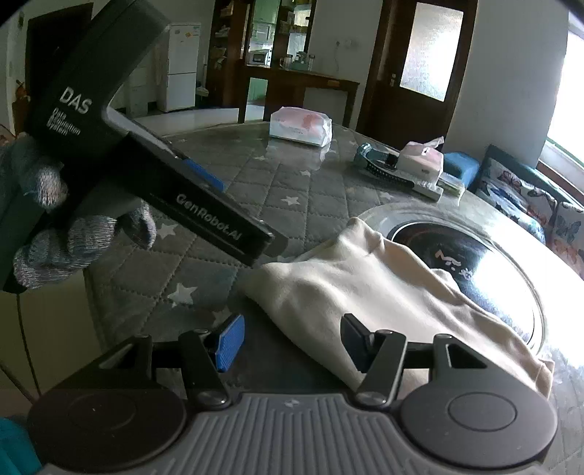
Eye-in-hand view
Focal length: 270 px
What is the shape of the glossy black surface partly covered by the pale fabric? The glossy black surface is round.
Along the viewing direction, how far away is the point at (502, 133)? 141.8 cm
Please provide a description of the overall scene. A black gripper extends over a table with a dark, quilted, star-patterned covering, on which a crumpled pale piece of fabric lies. A gloved hand is visible at the left, and several small items rest farther back on the table. The background shows an indoor room with a dark-framed door, a wooden table, a white refrigerator and blue seating with patterned cushions.
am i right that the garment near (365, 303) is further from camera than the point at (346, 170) No
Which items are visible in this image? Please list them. The image shows a black gripper, a gloved hand, a pale piece of fabric, a dark star-patterned covering, soft packages, patterned cushions, a wooden table, a door and a white refrigerator.
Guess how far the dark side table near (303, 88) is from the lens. 214.0 cm
